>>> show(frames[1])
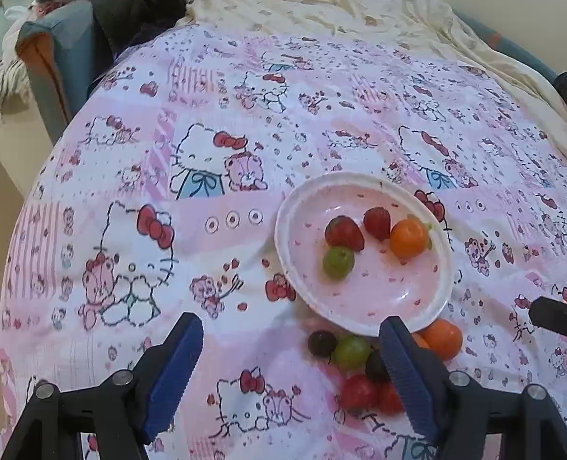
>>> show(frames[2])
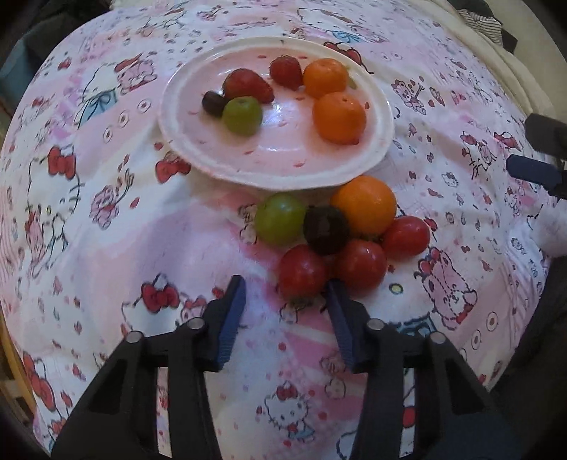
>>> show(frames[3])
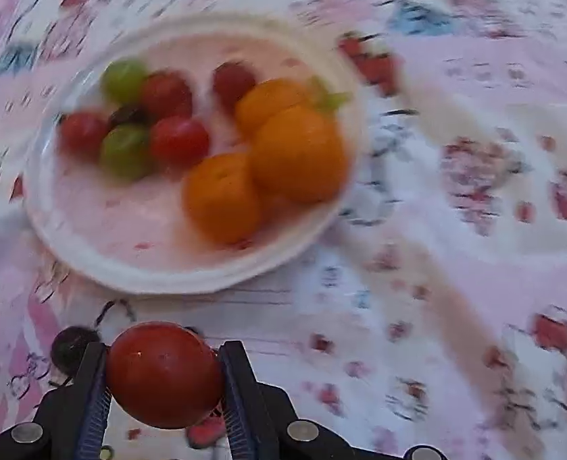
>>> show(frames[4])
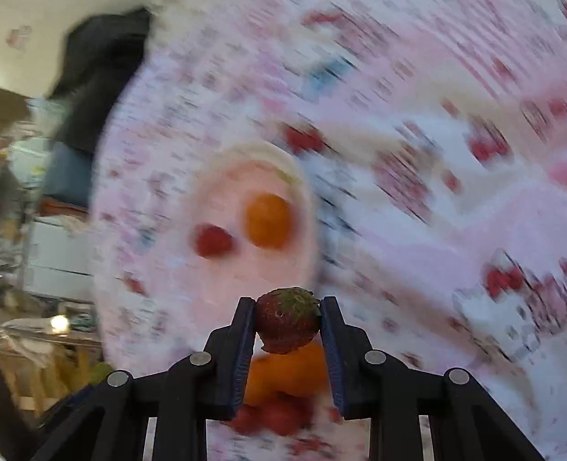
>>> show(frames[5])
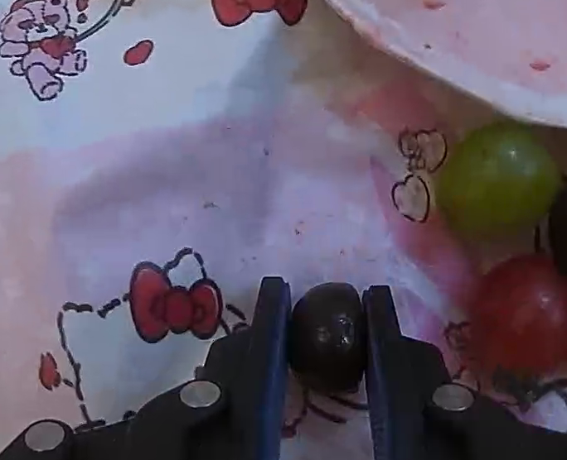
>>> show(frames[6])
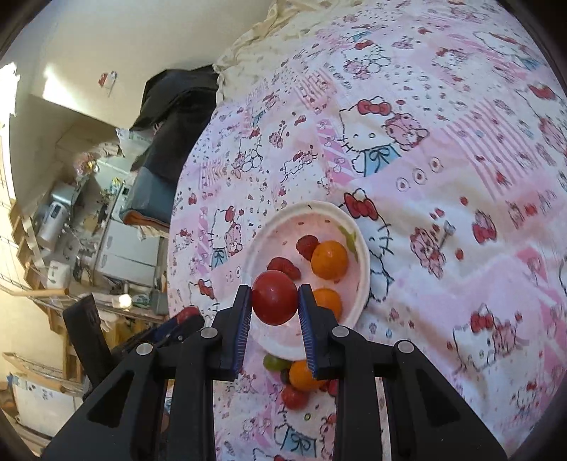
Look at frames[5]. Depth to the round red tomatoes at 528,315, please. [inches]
4.4 inches

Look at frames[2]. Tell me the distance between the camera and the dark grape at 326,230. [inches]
4.4 inches

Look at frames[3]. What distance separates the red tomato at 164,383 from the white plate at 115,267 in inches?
4.3 inches

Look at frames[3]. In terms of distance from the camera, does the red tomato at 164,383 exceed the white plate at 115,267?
no

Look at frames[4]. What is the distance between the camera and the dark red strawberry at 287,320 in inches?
4.4 inches

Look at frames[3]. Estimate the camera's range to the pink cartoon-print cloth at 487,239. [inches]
7.6 inches

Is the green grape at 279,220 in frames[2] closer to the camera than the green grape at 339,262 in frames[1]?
yes

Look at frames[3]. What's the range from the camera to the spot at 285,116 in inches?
7.2 inches

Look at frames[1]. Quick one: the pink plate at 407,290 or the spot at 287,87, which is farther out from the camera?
the spot at 287,87

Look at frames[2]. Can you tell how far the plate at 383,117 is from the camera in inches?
6.2 inches

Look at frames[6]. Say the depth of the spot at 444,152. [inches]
6.3 inches

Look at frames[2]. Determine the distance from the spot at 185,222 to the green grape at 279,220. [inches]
2.4 inches

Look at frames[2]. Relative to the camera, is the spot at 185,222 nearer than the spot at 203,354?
no

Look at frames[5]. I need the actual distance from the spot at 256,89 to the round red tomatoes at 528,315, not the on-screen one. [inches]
3.4 inches

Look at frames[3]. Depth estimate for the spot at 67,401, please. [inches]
3.0 inches

